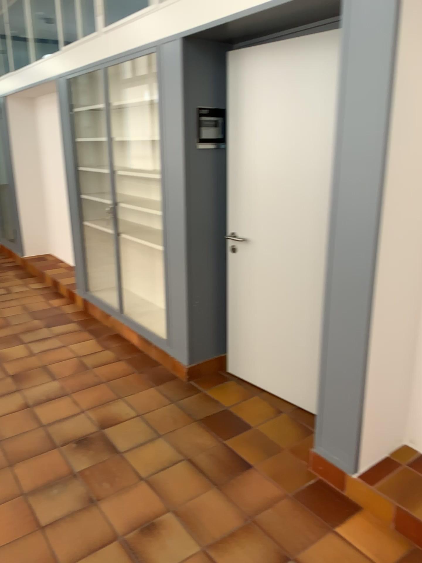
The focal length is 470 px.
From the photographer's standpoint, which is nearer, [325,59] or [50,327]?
[325,59]

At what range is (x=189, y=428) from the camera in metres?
2.68

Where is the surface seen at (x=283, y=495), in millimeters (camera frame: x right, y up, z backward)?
(341, -1018, -2160)

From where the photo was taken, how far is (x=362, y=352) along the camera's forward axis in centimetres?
201

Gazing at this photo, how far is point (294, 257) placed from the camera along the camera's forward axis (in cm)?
267

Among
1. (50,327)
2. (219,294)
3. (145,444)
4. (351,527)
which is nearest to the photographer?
(351,527)

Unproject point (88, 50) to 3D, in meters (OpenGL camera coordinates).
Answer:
(-0.91, 1.68, -3.47)

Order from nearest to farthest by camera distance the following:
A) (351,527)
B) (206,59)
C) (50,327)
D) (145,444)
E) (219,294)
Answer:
(351,527), (145,444), (206,59), (219,294), (50,327)

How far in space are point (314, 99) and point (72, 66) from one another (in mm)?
2179

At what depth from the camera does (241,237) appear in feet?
9.65

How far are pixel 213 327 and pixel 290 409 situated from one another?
2.58ft

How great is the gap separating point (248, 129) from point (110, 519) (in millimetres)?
2146

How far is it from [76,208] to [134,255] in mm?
818

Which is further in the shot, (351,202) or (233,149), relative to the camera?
(233,149)

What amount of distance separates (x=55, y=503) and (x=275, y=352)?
4.87 feet

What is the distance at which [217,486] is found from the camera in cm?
222

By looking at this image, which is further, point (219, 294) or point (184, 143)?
point (219, 294)

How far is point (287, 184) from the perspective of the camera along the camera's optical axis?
8.53ft

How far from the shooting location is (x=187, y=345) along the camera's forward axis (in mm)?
3232

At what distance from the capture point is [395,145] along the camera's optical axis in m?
1.86

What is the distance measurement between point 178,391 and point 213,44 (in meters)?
2.16

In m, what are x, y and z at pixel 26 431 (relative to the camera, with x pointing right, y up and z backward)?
(-1.05, -0.89, -2.65)

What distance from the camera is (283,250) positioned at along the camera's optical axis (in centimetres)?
271
